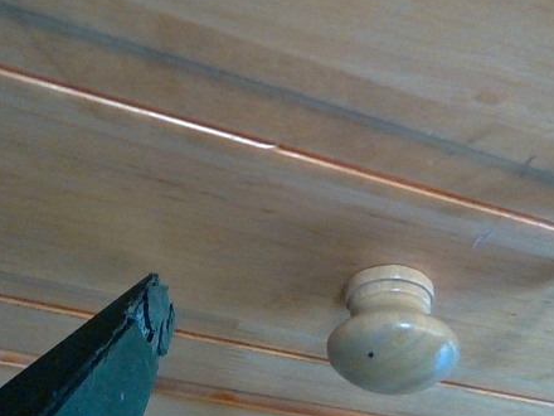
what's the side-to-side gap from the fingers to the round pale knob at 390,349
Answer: Right by 5 millimeters
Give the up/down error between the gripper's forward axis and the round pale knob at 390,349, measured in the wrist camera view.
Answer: Down by 3 millimeters
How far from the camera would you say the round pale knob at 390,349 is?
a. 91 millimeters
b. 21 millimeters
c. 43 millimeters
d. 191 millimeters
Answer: a
